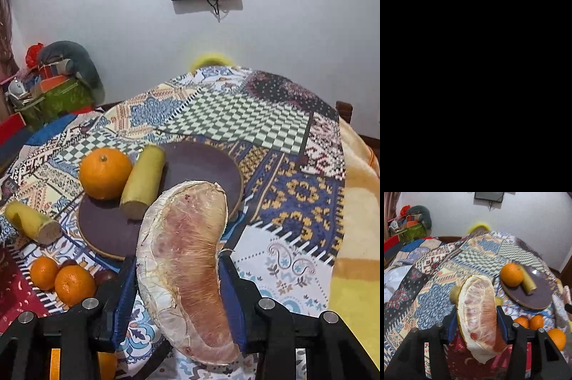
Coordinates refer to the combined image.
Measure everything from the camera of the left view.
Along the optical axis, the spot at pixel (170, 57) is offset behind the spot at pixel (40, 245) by 108 cm.
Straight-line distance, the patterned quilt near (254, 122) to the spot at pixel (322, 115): 18 cm.
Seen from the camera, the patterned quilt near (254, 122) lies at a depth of 39 cm.
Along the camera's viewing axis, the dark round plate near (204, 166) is 28 cm out.
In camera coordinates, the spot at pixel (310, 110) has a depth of 43 cm.
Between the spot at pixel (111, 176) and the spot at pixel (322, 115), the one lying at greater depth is the spot at pixel (322, 115).
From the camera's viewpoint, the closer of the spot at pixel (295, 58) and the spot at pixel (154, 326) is the spot at pixel (154, 326).
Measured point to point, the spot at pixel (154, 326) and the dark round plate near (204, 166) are 19 cm apart.
